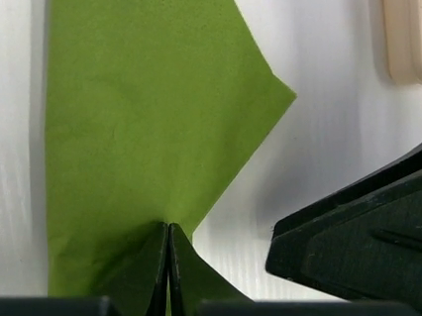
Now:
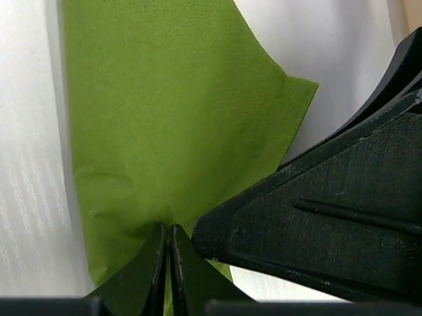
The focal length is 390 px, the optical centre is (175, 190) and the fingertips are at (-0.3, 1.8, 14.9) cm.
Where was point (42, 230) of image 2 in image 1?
[0, 232]
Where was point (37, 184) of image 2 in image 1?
[0, 178]
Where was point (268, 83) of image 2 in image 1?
[255, 78]
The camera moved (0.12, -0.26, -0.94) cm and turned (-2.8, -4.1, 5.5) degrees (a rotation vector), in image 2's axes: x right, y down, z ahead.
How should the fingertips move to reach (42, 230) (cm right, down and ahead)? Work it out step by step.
Same point in image 1: (0, 232)
Lens distortion: small
Without the rotation = (0, 232) rotated by (2.8, 4.1, -5.5) degrees = (37, 227)
Parallax in x = 37 − 42 = -5 px, too small to triangulate
Estimated depth ≈ 14.4 cm
Right of the camera = (x − centre x) × depth ÷ focal length = (42 − 175) × 14.4 ÷ 390 = -4.9 cm
Down from the camera = (y − centre y) × depth ÷ focal length = (230 − 190) × 14.4 ÷ 390 = 1.5 cm
From the fingertips = (right, down, depth) − fingertips = (-4.9, 1.5, 14.4) − (-0.3, 1.8, 14.9) = (-4.6, -0.3, -0.5) cm
Between the fingers? maybe
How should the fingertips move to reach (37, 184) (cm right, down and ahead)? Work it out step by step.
Same point in image 1: (0, 178)
Lens distortion: small
Without the rotation = (0, 178) rotated by (2.8, 4.1, -5.5) degrees = (31, 175)
Parallax in y = 175 − 184 = -9 px, too small to triangulate
Estimated depth ≈ 14.3 cm
Right of the camera = (x − centre x) × depth ÷ focal length = (37 − 175) × 14.3 ÷ 390 = -5.1 cm
Down from the camera = (y − centre y) × depth ÷ focal length = (184 − 190) × 14.3 ÷ 390 = -0.2 cm
From the fingertips = (right, down, depth) − fingertips = (-5.1, -0.2, 14.3) − (-0.3, 1.8, 14.9) = (-4.8, -2.0, -0.6) cm
Between the fingers? maybe
